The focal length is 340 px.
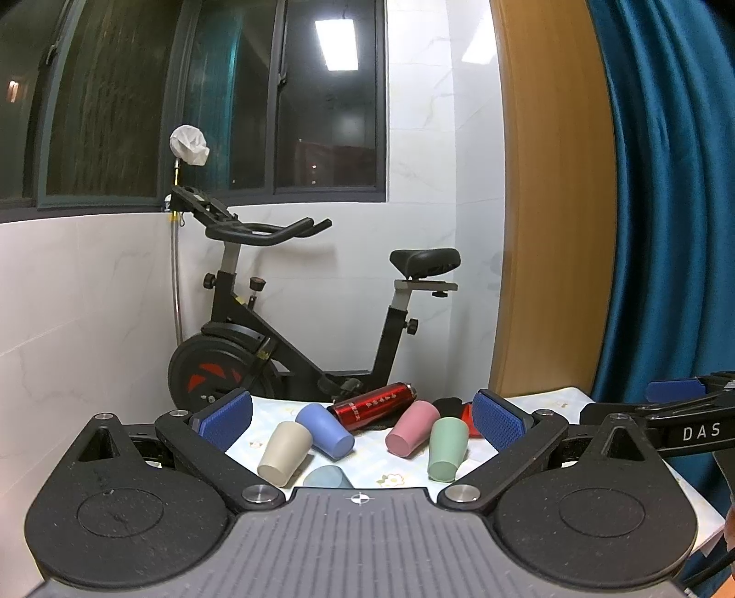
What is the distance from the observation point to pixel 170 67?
45.17 inches

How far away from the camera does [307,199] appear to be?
1318 millimetres

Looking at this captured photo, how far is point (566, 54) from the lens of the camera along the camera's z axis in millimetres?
574

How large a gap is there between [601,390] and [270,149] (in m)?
1.484

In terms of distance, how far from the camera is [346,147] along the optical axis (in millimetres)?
1309

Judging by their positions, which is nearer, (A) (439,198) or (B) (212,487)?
(B) (212,487)

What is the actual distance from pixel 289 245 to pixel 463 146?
751 mm

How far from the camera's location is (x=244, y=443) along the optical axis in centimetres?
57.8

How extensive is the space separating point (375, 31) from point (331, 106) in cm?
44.1

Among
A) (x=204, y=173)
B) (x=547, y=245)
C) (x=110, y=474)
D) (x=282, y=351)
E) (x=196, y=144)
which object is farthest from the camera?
(x=204, y=173)

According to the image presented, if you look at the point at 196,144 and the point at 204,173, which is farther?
the point at 204,173

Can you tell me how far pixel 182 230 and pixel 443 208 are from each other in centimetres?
106.7

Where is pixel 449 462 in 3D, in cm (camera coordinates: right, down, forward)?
(12.8, 23.5, 47.7)

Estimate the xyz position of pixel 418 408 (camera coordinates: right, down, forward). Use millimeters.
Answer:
(98, 182, 606)

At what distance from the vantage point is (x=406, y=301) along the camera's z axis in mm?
1055

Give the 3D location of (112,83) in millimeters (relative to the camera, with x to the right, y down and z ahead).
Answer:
(-1060, -943, 898)

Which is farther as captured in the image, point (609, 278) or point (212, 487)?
point (609, 278)

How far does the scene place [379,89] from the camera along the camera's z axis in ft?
3.959

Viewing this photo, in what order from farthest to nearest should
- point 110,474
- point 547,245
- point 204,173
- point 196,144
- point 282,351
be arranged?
point 204,173, point 196,144, point 282,351, point 547,245, point 110,474

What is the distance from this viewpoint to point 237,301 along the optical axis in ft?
3.457

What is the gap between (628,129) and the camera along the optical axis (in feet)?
1.937

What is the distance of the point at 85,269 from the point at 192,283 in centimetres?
56.4

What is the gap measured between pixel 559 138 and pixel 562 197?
0.143 metres
